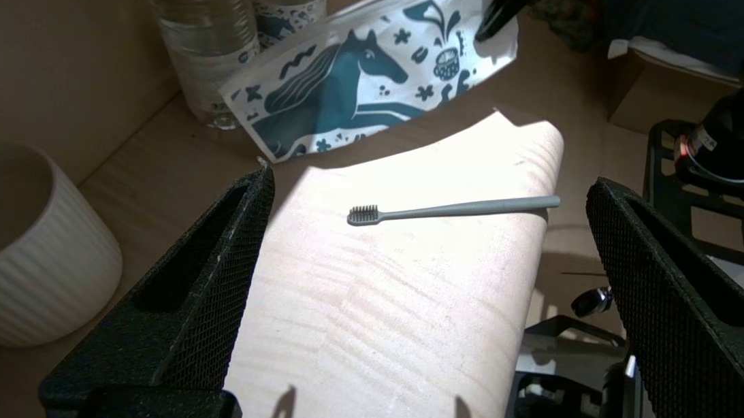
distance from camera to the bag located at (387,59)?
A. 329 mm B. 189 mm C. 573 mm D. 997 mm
A.
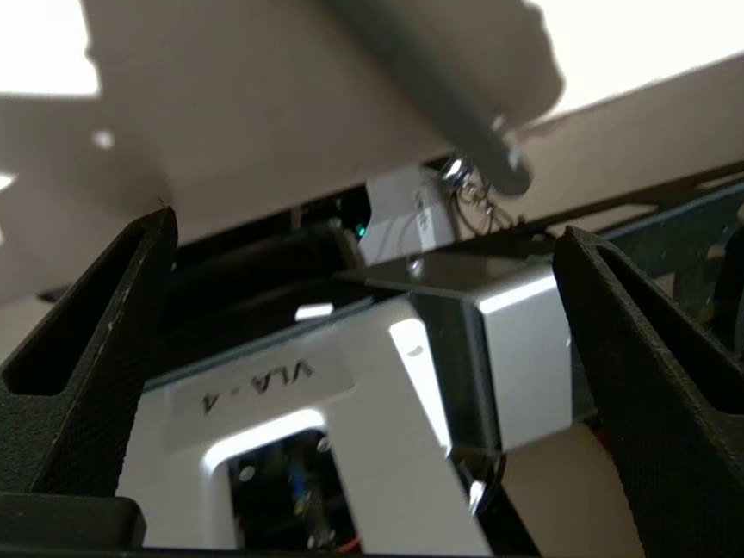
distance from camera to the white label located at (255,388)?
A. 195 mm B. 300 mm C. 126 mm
B.
